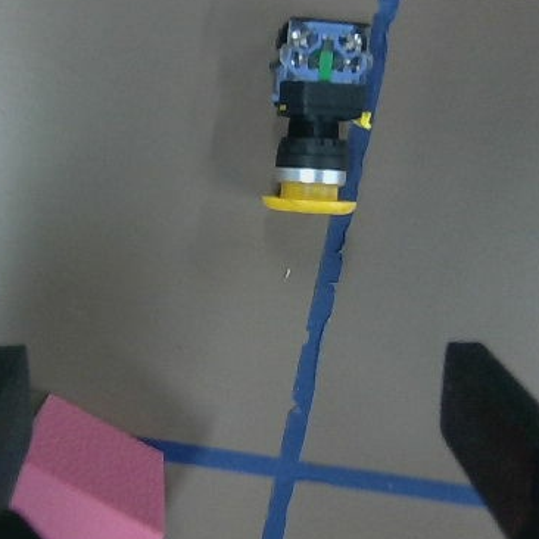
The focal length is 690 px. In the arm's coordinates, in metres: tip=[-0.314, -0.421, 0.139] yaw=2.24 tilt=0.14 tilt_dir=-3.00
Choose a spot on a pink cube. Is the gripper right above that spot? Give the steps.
Pink cube: at (92, 485)
Where the gripper would land: (194, 257)
Error right in the image ≈ -0.044 m
Error up in the image ≈ -0.076 m
Image right, in the arm's axes = (cos(yaw), sin(yaw)) = (cos(2.24), sin(2.24)) = (-0.620, 0.784)
Image up, in the arm's axes = (-sin(yaw), cos(yaw)) = (-0.784, -0.620)
Move = error right * image right + error up * image up = -0.044 * (-0.620, 0.784) + (-0.076) * (-0.784, -0.620) = (0.087, 0.013) m
Target = tip + move = (-0.314, -0.421) + (0.087, 0.013) = (-0.227, -0.408) m
Distance to move = sqrt(0.087^2 + 0.013^2) = 0.088 m
Lined up (within 0.02 m)? 0.088 >= 0.02, so no
